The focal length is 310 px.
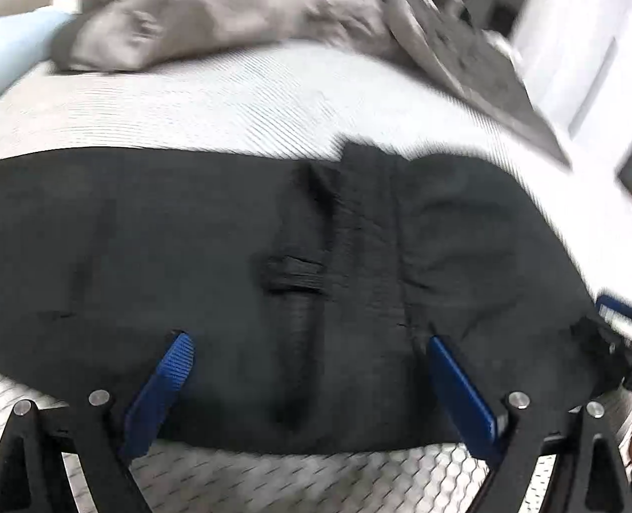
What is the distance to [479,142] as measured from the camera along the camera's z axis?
45.0 cm

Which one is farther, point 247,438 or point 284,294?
point 284,294

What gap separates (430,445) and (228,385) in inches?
4.18

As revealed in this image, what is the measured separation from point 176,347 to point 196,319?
4.9cm

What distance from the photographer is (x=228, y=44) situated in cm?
41.3

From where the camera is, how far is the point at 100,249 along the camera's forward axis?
6.12 inches

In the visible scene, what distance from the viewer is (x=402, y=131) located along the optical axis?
1.290 feet

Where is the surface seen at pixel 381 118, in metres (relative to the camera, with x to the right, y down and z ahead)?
(0.096, -0.201, 0.409)

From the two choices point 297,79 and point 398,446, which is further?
point 297,79

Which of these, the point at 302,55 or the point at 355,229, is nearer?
the point at 355,229

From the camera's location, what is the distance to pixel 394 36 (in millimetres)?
586

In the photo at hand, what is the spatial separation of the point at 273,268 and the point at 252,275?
0.012 metres

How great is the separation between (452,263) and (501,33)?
3948 mm

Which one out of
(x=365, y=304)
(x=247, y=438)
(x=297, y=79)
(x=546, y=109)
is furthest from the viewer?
(x=546, y=109)

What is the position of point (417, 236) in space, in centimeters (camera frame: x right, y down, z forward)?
(6.4, -1.3, 18.7)

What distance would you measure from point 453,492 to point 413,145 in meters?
0.377

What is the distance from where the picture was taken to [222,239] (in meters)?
0.182

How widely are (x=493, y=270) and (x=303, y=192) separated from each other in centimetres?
14.5

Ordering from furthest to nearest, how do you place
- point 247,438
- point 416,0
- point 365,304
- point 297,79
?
point 416,0 > point 297,79 > point 365,304 > point 247,438

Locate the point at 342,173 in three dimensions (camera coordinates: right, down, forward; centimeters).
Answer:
(1.8, -5.6, 20.3)

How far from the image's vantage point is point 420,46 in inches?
21.29

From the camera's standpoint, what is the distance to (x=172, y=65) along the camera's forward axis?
40.1 cm

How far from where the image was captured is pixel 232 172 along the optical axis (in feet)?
0.725
